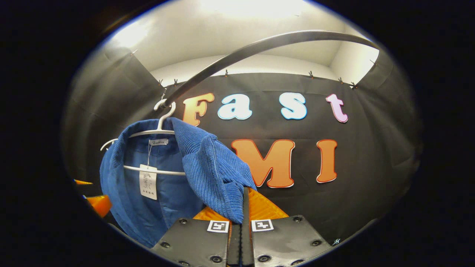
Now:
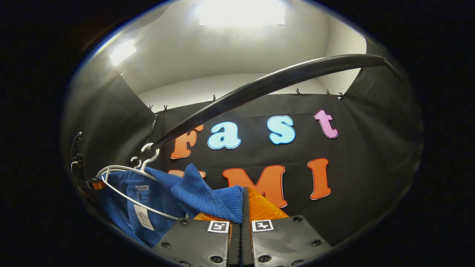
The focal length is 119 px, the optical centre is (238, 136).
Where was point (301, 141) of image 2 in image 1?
[312, 120]
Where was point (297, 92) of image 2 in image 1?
[310, 74]
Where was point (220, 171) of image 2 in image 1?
[229, 141]
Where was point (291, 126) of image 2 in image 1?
[303, 103]
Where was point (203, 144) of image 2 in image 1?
[213, 114]
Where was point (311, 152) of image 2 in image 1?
[321, 132]
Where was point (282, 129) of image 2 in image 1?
[294, 105]
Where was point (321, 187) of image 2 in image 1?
[328, 170]
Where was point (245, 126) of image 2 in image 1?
[257, 99]
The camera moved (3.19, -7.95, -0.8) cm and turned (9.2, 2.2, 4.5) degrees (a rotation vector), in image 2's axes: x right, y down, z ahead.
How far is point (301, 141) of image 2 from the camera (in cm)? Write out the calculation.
Match in image 1: (312, 120)
Lens distortion: too large to triangulate
Depth by eye ≈ 64.8 cm
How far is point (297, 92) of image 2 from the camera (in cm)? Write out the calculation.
Match in image 1: (310, 74)
Lens distortion: too large to triangulate
Depth by eye ≈ 85.8 cm
